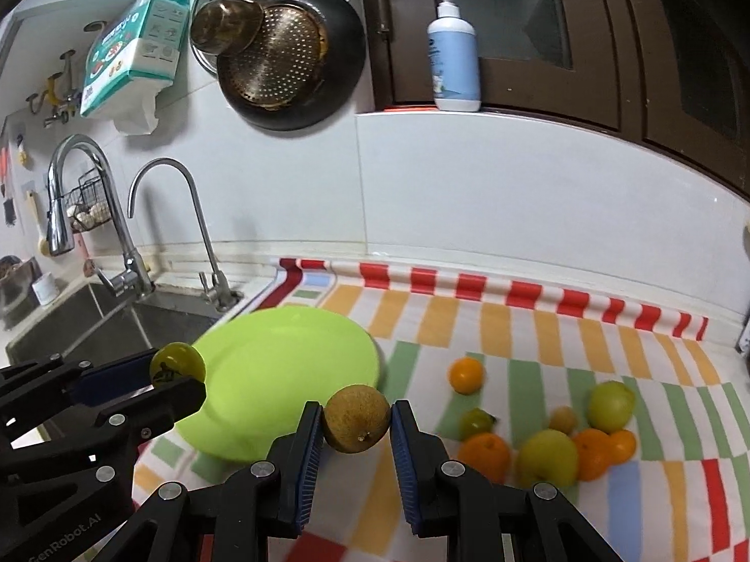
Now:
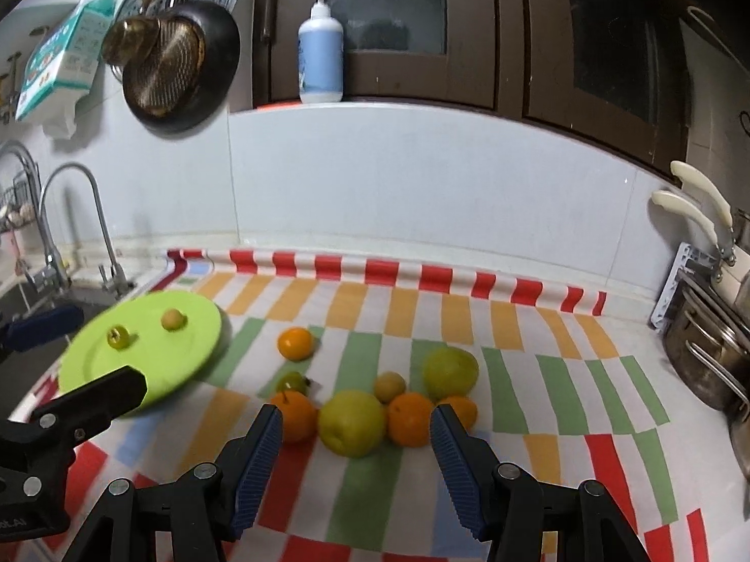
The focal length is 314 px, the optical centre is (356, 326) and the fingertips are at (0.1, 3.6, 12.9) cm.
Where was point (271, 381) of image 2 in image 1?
[448, 417]
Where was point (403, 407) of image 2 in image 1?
[589, 444]
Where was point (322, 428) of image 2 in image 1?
[523, 470]
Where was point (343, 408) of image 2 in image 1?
[547, 450]
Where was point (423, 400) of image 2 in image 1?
[603, 436]
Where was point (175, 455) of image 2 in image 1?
[349, 506]
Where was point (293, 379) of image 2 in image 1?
[479, 418]
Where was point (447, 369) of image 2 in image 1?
[614, 403]
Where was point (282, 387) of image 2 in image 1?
[469, 427]
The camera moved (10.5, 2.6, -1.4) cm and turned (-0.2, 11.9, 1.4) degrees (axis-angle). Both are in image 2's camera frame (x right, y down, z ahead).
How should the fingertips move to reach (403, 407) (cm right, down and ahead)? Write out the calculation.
In image 1: (589, 444)
Lens distortion: too large to triangulate
Estimated depth ≈ 22.3 cm
Right of the camera ≈ 3.4 cm
Down from the camera ≈ 6.0 cm
From the fingertips = (right, down, depth) - fingertips = (3.4, 6.0, 22.3) - (0.1, 3.6, 12.9) = (3.3, 2.4, 9.4) cm
Between the fingers? no
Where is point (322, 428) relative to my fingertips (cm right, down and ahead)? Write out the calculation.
In image 1: (523, 470)
Lens distortion: too large to triangulate
Estimated depth ≈ 21.3 cm
Right of the camera ≈ -2.4 cm
Down from the camera ≈ 7.3 cm
From the fingertips = (right, down, depth) - fingertips = (-2.4, 7.3, 21.3) - (0.1, 3.6, 12.9) = (-2.5, 3.7, 8.4) cm
Between the fingers? no
